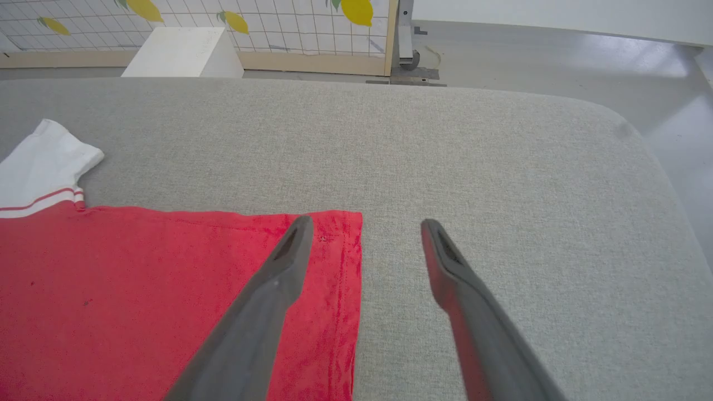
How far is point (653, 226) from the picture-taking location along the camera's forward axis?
0.256m

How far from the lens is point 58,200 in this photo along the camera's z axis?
25.8 cm

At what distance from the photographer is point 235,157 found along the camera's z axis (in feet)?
0.931

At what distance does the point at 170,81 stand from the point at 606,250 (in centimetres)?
52.5

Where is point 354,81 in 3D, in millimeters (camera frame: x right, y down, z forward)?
(-8, -373, 860)

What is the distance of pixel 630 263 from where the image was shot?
23.6 cm

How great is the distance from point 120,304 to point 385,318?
21.4 centimetres

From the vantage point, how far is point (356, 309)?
0.694 feet

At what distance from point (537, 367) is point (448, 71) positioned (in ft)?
3.182

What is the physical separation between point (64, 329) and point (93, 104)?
0.915 ft

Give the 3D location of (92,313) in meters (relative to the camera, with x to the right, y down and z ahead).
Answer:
(-0.214, 0.093, 0.212)

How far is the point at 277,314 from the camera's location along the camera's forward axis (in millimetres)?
71

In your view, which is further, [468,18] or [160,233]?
[468,18]

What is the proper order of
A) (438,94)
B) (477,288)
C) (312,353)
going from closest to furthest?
(477,288)
(312,353)
(438,94)

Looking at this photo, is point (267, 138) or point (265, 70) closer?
point (267, 138)

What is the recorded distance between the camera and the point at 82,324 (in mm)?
208

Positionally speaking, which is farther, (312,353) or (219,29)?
(219,29)

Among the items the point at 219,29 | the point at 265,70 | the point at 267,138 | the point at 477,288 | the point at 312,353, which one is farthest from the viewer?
the point at 265,70

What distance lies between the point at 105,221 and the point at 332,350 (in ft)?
0.790

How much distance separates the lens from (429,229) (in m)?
0.099

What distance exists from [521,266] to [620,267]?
0.093m

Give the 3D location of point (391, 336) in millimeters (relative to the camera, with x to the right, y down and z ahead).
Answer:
(26, 104, 207)

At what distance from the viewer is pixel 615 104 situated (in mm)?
808
